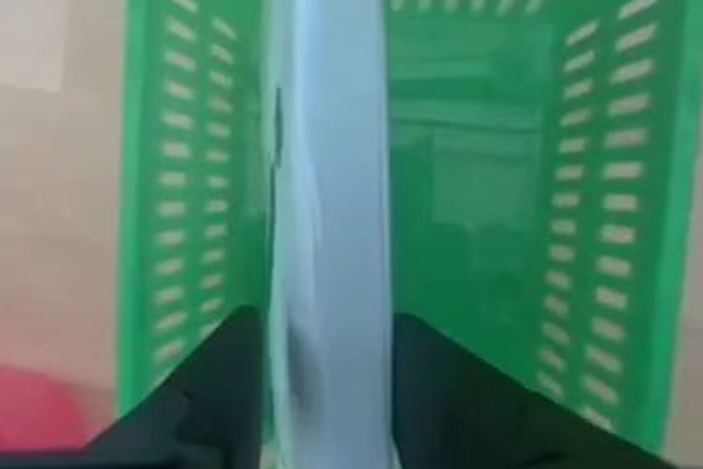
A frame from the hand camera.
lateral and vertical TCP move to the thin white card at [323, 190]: 0.005 metres left and 0.030 metres up
